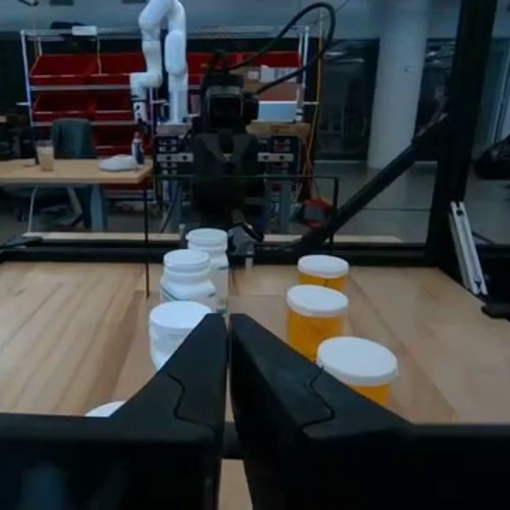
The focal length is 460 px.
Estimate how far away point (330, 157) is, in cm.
519.3
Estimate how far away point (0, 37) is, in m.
4.662
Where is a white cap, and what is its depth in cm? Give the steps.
Pixel: (316, 302)
Endpoints: (288, 301), (347, 301)
Size in pixels = 347 − 288 = 59 px
Physical size ≈ 4.6 cm
Depth = focal length × physical size / size in pixels = 460 × 4.6 / 59 = 35.9 cm
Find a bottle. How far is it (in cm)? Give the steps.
Pixel: (186, 285)
Endpoints: (164, 274), (210, 280)
Size in pixels = √((210 − 164)² + (280 − 274)²) = 46 px
Physical size ≈ 3.9 cm
Depth = focal length × physical size / size in pixels = 460 × 3.9 / 46 = 39.0 cm
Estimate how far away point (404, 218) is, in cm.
428.4
